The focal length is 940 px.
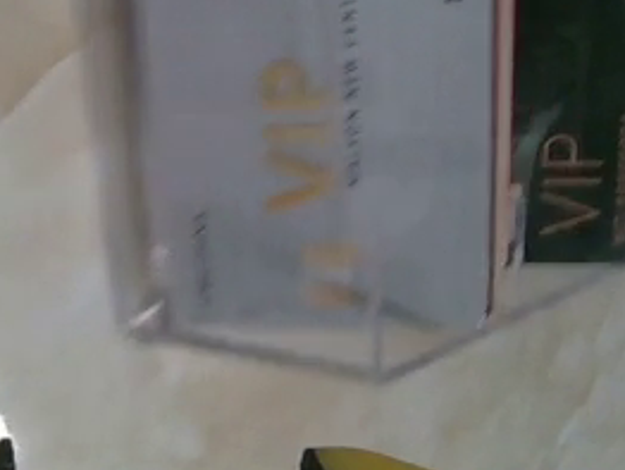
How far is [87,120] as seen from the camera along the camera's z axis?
159 mm

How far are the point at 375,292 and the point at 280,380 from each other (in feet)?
0.198

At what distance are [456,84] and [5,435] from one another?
0.318ft

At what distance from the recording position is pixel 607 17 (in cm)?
16.1

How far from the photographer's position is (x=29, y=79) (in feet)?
0.484

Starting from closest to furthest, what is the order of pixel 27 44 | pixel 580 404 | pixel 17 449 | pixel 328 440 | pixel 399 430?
pixel 27 44
pixel 17 449
pixel 328 440
pixel 399 430
pixel 580 404

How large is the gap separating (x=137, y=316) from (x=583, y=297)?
0.638 ft

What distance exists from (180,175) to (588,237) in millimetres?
73

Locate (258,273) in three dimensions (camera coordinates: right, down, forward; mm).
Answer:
(-10, 7, 168)

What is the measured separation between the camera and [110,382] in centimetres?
17.9

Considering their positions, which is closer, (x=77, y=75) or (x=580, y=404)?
(x=77, y=75)

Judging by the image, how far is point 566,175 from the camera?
17.2 centimetres

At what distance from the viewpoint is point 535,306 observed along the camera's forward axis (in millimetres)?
307

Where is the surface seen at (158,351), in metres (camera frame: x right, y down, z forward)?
(-0.031, 0.023, 0.187)

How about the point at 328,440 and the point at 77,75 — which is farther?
the point at 328,440

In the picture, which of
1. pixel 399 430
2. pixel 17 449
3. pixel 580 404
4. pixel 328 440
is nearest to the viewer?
pixel 17 449

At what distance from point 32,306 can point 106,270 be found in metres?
0.017

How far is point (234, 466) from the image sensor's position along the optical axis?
214 mm

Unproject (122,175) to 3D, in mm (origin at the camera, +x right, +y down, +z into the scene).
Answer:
(-34, -11, 168)

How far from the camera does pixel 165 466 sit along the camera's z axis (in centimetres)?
19.7

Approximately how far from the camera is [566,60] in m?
0.164

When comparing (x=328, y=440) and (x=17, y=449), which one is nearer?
(x=17, y=449)

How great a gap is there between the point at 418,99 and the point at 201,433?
0.091 metres
